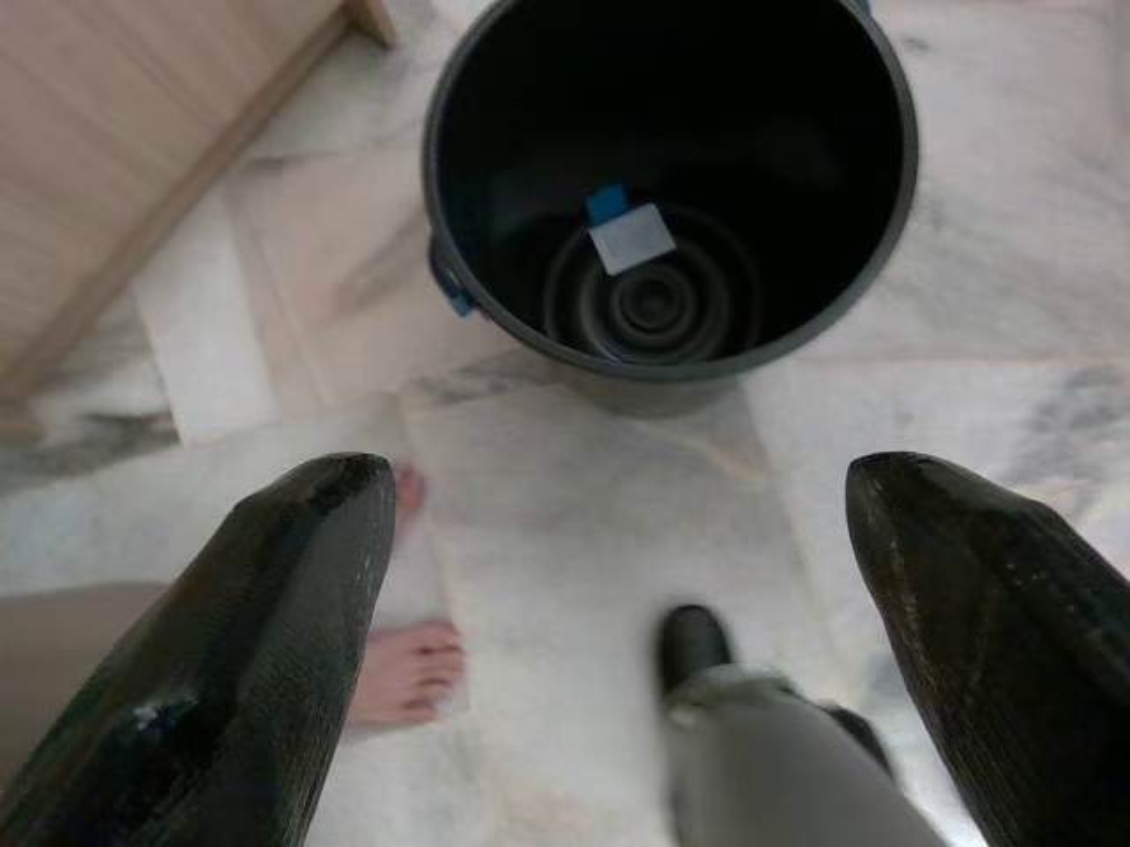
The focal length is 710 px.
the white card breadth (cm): 5.0
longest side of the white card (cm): 7.0
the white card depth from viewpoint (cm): 69.3
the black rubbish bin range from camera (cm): 65.1
